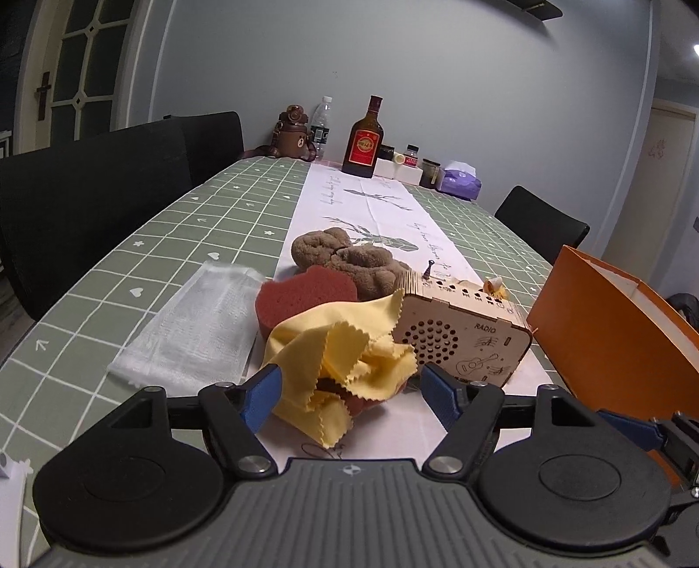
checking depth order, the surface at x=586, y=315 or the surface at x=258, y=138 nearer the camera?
The surface at x=586, y=315
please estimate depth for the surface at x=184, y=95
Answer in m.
0.860 m
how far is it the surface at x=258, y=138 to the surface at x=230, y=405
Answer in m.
1.080 m
